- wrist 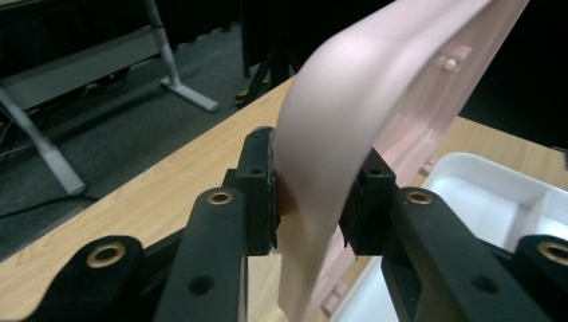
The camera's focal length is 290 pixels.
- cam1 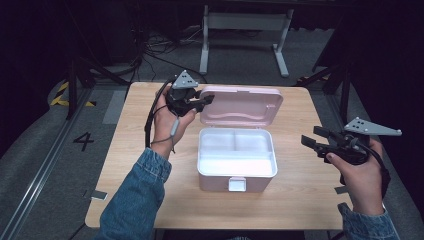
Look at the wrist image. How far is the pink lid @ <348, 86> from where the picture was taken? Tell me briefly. Depth: 0.07 m.
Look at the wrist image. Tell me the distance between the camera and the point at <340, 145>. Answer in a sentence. The depth is 0.07 m.
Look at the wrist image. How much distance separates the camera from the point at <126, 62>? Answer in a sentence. The point at <126, 62> sits about 1.59 m away.
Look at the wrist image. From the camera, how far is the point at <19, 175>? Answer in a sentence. I'd estimate 1.35 m.
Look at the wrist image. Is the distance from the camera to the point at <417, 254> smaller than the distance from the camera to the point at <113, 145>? yes
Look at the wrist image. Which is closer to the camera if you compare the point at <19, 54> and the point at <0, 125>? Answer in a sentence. The point at <19, 54> is closest.
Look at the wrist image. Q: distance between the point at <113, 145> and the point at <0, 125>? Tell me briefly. About 0.58 m.
